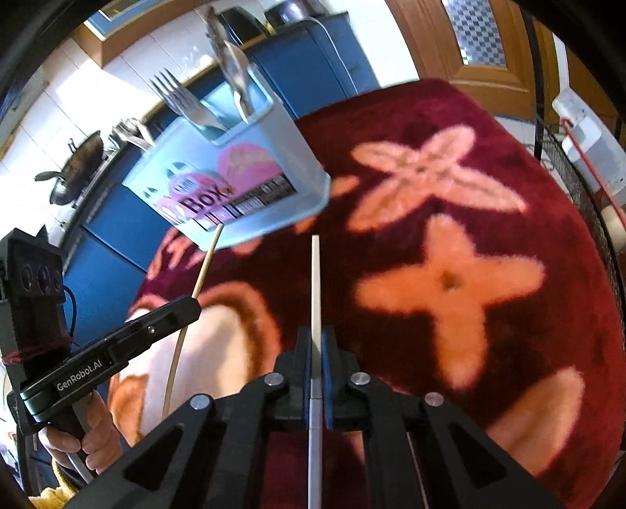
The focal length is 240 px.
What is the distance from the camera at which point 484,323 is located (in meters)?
0.096

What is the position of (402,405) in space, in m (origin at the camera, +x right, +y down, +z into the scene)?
(0.030, 0.045, 0.068)

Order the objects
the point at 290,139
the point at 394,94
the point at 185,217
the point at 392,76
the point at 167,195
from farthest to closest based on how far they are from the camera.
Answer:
the point at 392,76 → the point at 394,94 → the point at 185,217 → the point at 167,195 → the point at 290,139

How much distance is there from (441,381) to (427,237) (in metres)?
0.088

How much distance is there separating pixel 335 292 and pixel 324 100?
1148 mm

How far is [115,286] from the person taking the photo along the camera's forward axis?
0.579 meters

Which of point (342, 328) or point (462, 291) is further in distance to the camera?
point (342, 328)

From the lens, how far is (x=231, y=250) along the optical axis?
0.822 feet

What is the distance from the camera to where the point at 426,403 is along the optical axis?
0.063 m

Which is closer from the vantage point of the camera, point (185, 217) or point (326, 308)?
point (326, 308)

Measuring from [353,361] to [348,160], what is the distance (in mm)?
214

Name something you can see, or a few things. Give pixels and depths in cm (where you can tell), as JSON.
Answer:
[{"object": "wok", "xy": [74, 172]}, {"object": "red cloth", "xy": [449, 274], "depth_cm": 11.9}, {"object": "white chopstick", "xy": [315, 285], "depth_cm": 14.9}]

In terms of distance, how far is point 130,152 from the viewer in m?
0.492

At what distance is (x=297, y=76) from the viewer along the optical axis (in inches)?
30.93

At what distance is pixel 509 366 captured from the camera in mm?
79

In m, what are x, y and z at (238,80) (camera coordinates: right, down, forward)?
(-0.061, -0.155, 0.140)

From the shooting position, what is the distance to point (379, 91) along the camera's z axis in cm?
31.1

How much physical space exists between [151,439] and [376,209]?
0.635 feet
